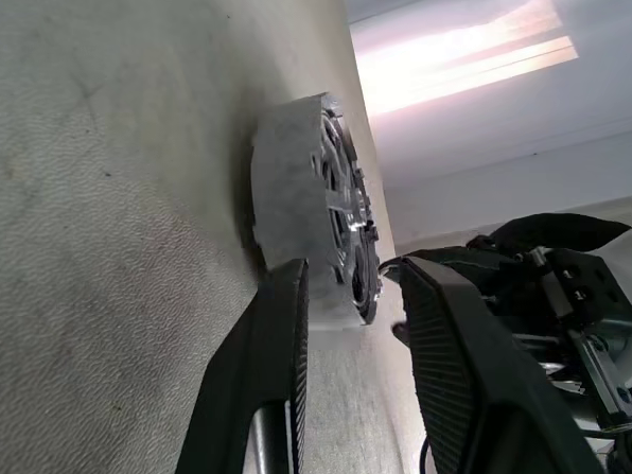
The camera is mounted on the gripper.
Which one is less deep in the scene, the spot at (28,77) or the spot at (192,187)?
The spot at (28,77) is in front.
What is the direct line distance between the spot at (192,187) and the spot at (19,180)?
Close to 5.3 cm.
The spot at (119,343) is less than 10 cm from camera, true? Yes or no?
yes
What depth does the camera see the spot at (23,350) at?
Approximately 6.6 cm.
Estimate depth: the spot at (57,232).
It's roughly 7.6 cm from the lens.
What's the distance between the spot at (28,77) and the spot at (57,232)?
~3.0 cm
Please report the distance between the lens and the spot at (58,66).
I'd estimate 8.3 cm.
